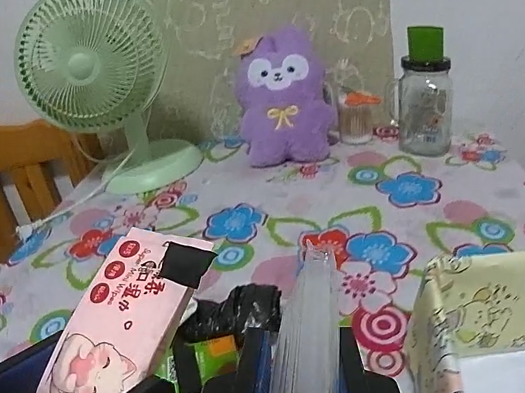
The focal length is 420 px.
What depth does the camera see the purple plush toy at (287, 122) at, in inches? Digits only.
23.0
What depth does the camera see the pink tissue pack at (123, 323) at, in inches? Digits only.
5.3
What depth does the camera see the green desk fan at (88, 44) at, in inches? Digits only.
17.3
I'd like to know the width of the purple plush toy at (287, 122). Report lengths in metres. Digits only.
0.127
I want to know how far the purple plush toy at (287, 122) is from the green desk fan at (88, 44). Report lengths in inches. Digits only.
11.6
